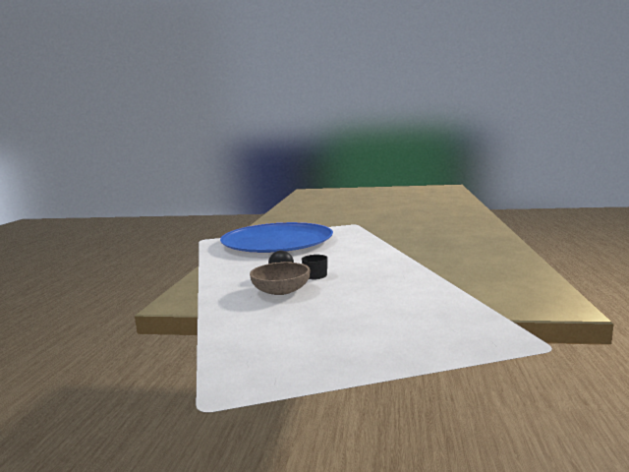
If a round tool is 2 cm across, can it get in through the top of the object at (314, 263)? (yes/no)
Yes

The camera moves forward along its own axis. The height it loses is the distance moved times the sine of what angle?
Roughly 14 degrees

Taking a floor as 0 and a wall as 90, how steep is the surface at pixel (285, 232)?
Roughly 2 degrees

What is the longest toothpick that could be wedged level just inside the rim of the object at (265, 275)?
Roughly 8 cm

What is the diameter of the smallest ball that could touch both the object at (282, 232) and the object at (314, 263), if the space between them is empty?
Roughly 11 cm

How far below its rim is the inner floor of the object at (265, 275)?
Roughly 3 cm

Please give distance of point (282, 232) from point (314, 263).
Roughly 34 cm

